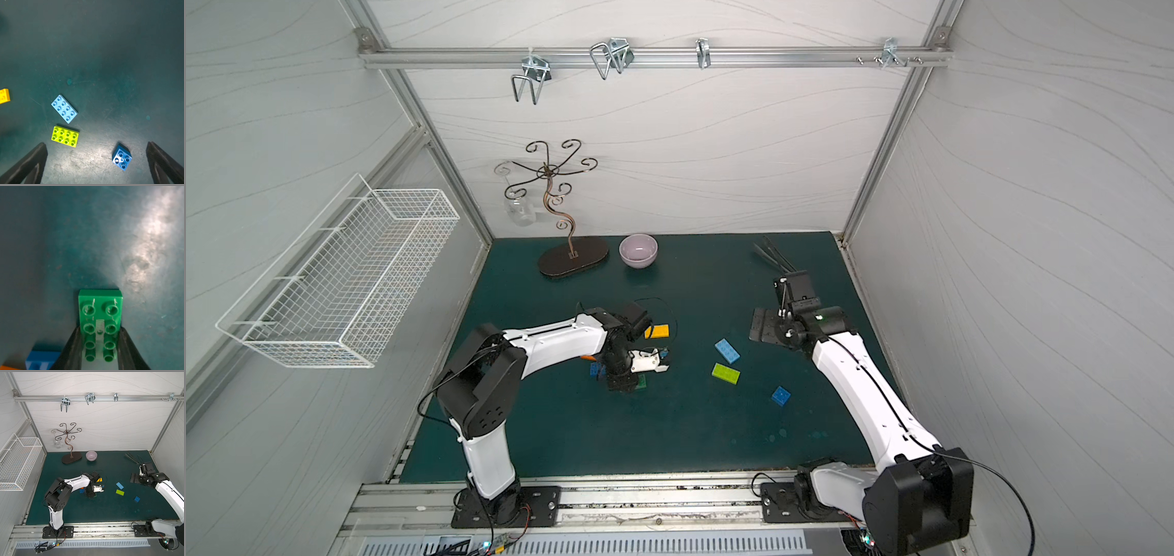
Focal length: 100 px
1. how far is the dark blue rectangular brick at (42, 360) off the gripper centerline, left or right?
left 5.5 centimetres
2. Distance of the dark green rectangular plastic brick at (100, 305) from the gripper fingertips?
roughly 3.7 centimetres
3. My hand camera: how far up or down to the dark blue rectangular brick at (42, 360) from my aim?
down 2.1 centimetres
